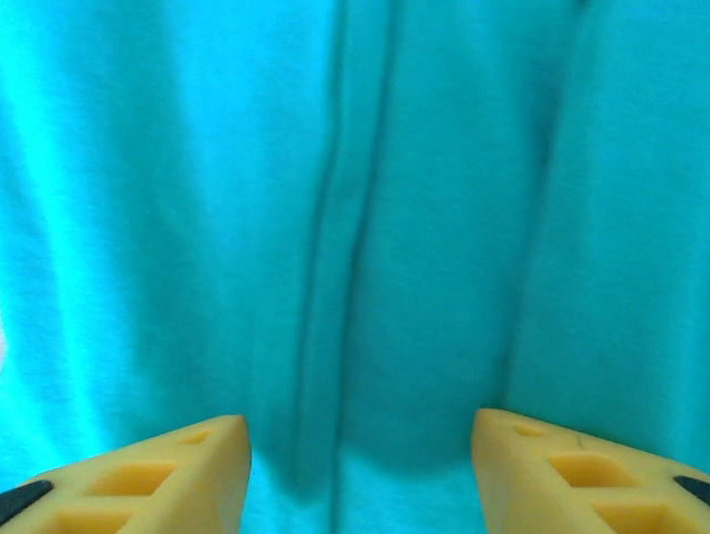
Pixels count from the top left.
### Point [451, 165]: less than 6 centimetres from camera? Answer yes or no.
No.

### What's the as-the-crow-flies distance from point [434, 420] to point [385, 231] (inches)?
1.6 inches.

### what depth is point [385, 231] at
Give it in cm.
8.6 centimetres.

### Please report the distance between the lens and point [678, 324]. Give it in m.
0.076 metres.

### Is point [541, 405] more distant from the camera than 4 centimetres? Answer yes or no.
Yes.

